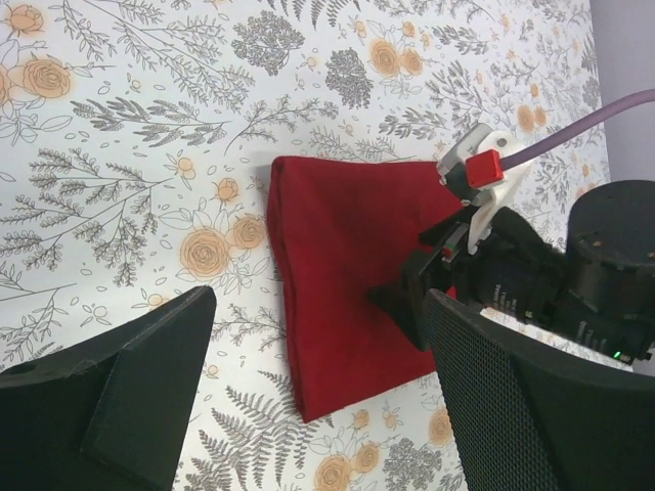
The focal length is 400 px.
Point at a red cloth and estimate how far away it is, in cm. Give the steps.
Location: (346, 222)
Endpoints: (356, 401), (365, 164)
Size in the image = √((365 - 356)² + (401 - 164)²) = 237 px
True size ≈ 22.6 cm
Depth = focal length × true size / size in the image = 400 × 22.6 / 237 = 38.1 cm
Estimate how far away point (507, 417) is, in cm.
8.3
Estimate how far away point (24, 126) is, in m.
0.261
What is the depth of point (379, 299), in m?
0.369
